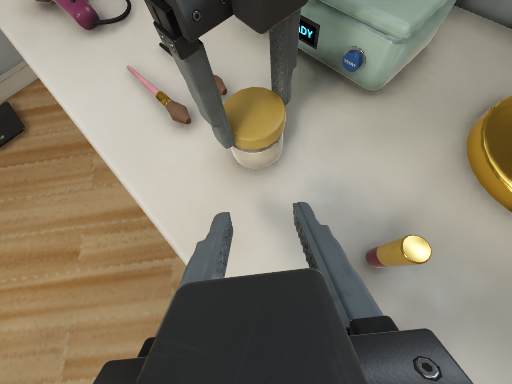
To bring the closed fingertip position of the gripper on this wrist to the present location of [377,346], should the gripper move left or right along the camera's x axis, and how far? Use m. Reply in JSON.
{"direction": "right", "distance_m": 0.023}

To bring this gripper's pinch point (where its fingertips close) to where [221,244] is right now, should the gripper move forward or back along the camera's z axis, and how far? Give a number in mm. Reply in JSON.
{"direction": "back", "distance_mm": 41}

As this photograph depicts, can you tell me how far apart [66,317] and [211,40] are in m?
1.23

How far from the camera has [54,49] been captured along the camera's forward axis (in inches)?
14.85

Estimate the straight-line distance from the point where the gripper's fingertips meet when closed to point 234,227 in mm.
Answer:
84

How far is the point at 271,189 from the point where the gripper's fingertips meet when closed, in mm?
91

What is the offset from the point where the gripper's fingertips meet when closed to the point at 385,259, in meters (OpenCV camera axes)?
(0.096, 0.034, 0.012)

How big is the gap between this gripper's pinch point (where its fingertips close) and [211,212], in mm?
100

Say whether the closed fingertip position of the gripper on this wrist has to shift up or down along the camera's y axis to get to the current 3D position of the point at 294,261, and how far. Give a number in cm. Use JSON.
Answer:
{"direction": "down", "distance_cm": 4.9}

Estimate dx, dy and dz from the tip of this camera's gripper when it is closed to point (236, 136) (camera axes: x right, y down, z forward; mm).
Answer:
(-22, -68, 39)

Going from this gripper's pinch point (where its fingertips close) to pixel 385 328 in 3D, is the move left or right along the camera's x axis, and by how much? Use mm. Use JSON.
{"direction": "right", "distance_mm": 32}

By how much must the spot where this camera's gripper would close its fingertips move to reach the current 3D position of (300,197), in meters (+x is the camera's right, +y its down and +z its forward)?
(0.043, -0.013, 0.081)

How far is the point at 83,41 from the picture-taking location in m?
0.38

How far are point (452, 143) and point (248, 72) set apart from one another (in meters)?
0.26

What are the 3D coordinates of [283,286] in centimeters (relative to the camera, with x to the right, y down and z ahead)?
(0.5, 1.8, 4.4)

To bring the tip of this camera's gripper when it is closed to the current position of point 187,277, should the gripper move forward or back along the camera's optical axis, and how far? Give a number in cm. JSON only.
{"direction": "back", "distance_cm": 6.6}

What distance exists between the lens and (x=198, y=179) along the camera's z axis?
0.880 feet

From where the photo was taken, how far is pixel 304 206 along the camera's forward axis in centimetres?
15.3

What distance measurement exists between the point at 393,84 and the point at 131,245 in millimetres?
1137

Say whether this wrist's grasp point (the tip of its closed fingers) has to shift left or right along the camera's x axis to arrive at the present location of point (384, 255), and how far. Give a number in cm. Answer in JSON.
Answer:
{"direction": "right", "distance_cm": 9.5}
